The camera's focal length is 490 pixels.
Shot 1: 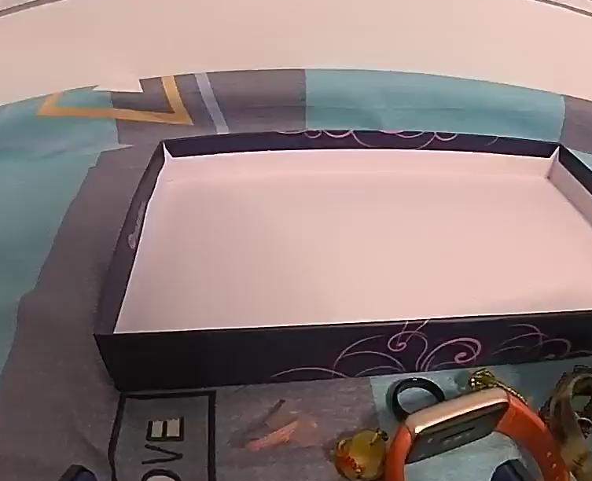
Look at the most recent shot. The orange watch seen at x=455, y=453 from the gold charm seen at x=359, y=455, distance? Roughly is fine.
Approximately 0.04m.
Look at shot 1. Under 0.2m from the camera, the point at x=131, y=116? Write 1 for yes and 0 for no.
0
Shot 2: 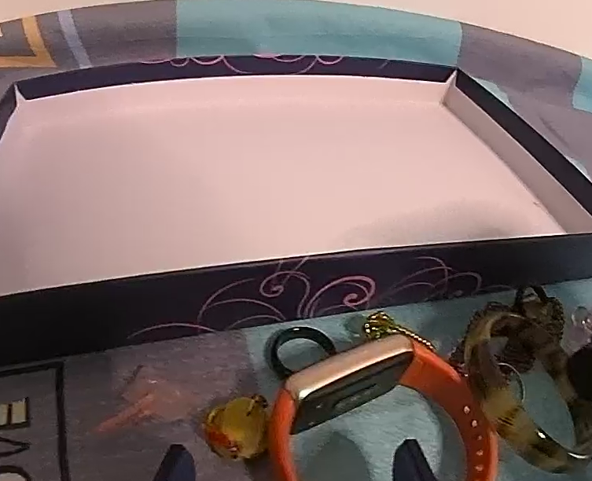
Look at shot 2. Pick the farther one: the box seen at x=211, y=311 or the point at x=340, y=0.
The point at x=340, y=0.
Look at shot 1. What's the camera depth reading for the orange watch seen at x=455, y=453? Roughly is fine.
Approximately 0.16m.
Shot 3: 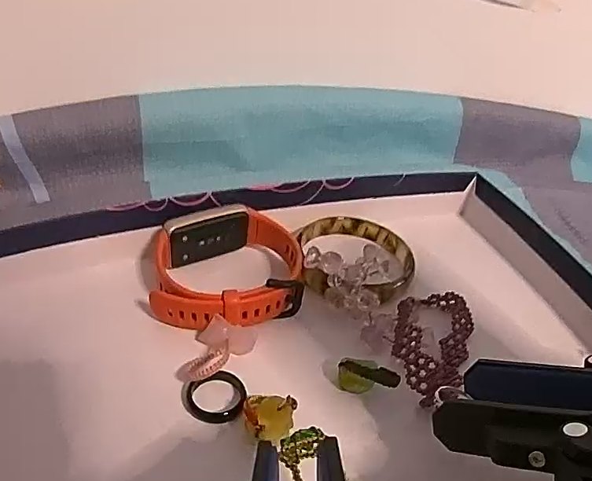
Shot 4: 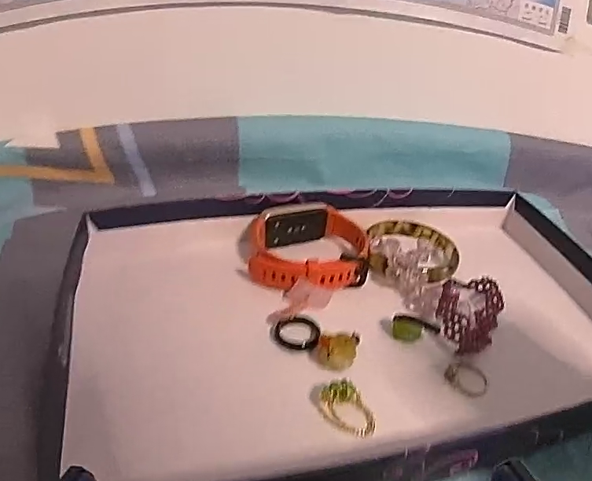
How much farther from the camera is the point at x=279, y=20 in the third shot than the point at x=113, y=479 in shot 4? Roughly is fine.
0.16m.
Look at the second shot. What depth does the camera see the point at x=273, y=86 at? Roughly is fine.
Approximately 0.30m.
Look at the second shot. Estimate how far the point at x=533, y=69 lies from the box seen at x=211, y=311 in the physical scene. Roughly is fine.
Approximately 0.46m.
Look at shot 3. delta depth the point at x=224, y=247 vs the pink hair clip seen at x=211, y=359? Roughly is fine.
Approximately 0.05m.
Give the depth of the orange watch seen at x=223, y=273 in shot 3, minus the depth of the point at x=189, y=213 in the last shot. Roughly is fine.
-0.06m.
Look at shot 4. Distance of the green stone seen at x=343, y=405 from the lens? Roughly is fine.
Approximately 0.19m.
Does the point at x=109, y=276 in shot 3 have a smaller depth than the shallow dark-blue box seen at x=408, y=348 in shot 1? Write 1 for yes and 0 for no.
0
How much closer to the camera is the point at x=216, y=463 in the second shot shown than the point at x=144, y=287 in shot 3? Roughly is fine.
0.09m.
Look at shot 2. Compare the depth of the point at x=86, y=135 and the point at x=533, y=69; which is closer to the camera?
The point at x=86, y=135.
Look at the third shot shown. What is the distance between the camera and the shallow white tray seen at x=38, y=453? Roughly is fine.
Approximately 0.14m.
